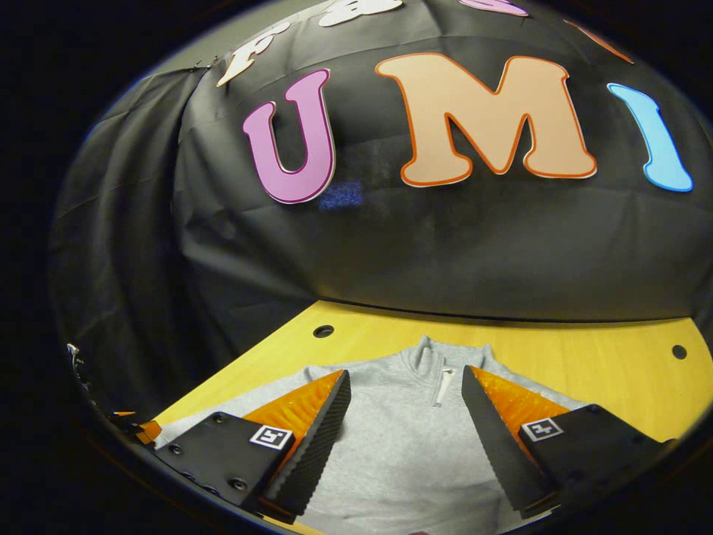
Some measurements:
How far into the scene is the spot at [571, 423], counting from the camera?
1.6 inches
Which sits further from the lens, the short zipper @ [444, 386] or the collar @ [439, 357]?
the collar
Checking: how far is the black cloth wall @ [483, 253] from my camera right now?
15.2 inches
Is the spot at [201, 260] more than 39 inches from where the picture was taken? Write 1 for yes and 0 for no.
0
